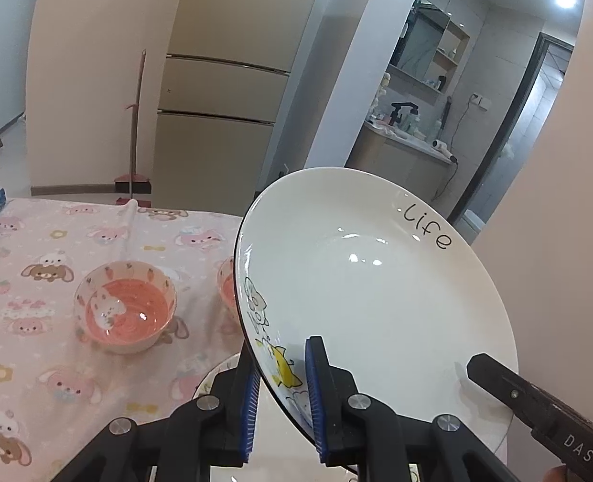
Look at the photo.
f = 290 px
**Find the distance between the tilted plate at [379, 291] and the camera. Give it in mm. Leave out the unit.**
180

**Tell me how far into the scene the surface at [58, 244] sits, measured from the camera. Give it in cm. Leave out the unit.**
36.0

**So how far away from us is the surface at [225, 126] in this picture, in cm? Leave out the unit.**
117.8

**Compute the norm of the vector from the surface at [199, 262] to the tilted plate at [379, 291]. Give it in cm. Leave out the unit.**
33.2

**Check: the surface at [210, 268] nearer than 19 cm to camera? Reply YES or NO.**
NO.

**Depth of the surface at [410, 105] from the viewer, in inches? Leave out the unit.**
66.7

